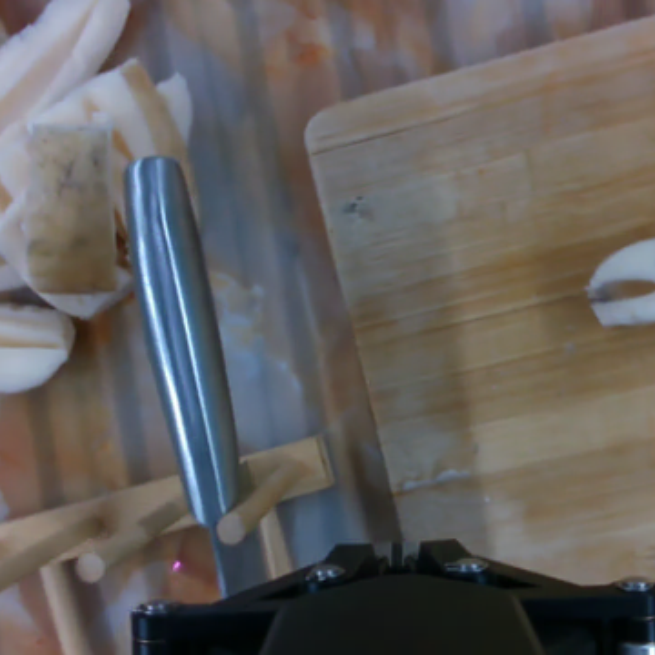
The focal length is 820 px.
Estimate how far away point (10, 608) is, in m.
0.362
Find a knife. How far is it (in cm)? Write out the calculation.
Position in the image: (188, 392)
Edge pixels: (159, 382), (224, 369)
Apparent size = sqrt((224 - 159)**2 + (382 - 369)**2) = 66 px
Physical size ~ 2.0 cm
Depth = focal length * physical size / apparent size = 820 * 2.0 / 66 = 24.8 cm
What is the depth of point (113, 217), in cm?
29.8
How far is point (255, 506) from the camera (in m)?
0.264
